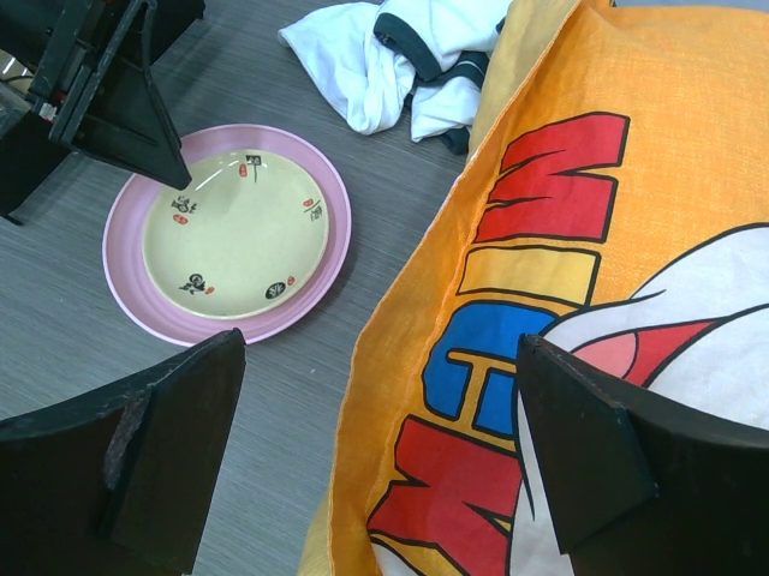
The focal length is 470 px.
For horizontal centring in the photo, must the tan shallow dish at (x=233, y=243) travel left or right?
right

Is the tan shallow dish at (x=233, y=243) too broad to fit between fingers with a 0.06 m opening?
yep

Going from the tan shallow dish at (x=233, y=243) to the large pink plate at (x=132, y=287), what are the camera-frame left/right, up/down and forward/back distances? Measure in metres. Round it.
0.07 m to the left, 0.04 m down, 0.03 m back

